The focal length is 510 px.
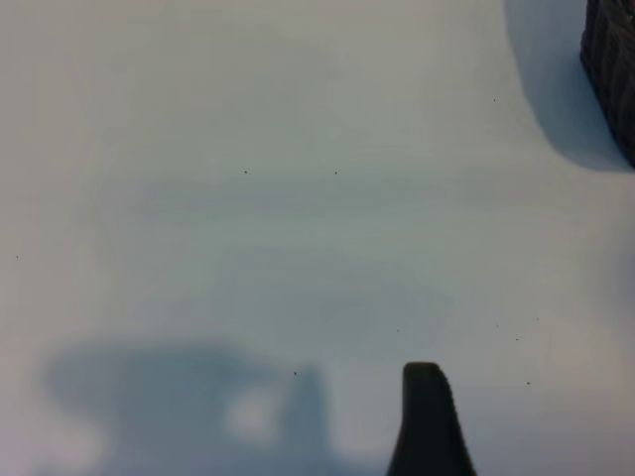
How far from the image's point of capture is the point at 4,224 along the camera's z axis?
35.6 cm

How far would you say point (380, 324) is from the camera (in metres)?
0.329

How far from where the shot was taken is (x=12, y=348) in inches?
12.37

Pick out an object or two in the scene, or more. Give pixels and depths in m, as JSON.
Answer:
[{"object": "basket", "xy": [611, 69], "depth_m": 0.407}]

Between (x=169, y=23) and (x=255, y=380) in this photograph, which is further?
(x=169, y=23)

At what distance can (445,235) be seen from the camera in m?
0.363

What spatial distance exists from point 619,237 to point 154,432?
33.4 cm

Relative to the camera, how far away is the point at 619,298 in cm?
34.4

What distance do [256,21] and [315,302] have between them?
275 millimetres

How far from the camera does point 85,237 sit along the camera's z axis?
353 mm

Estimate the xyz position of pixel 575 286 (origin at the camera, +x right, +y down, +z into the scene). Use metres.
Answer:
(0.170, 0.041, 0.347)

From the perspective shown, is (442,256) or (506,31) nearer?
(442,256)

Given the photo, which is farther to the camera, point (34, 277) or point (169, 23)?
point (169, 23)

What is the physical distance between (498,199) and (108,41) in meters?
0.351

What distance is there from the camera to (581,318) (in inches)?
13.22

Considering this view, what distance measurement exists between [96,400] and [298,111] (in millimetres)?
251

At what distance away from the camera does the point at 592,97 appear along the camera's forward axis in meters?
0.433

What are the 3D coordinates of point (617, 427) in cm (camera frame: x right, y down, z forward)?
(17.2, 11.9, 30.3)
